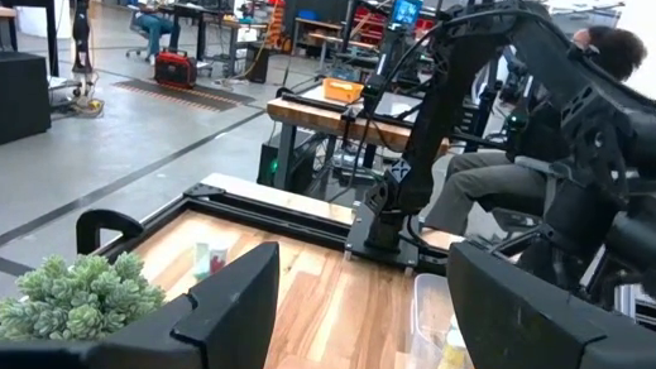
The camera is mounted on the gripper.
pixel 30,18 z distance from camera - 3.9 metres
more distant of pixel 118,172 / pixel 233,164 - Pixel 233,164
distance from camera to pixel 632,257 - 0.4 metres
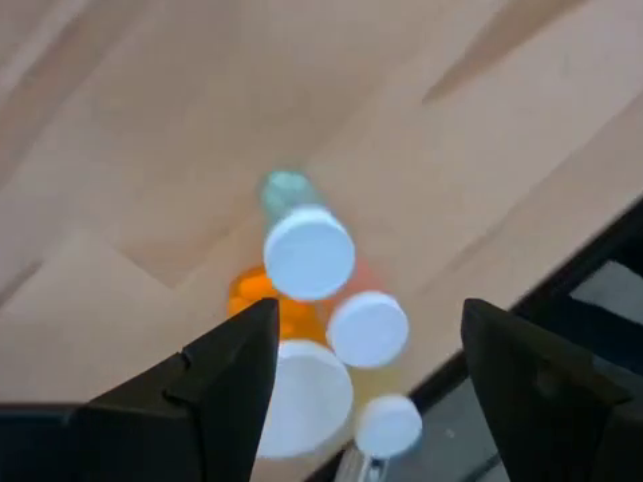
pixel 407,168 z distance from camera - 0.2 metres
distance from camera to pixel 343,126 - 0.2 metres
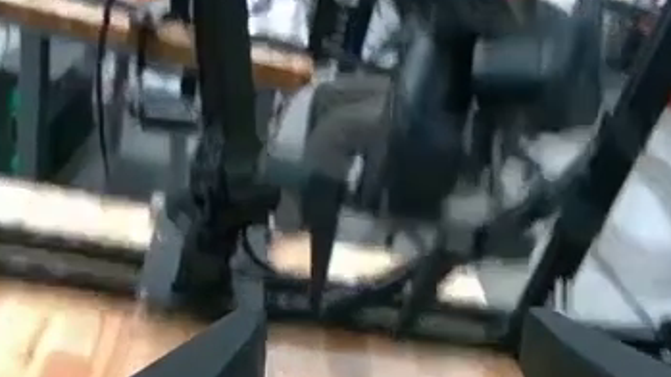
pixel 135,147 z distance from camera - 2.4 metres
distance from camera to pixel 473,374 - 0.6 metres
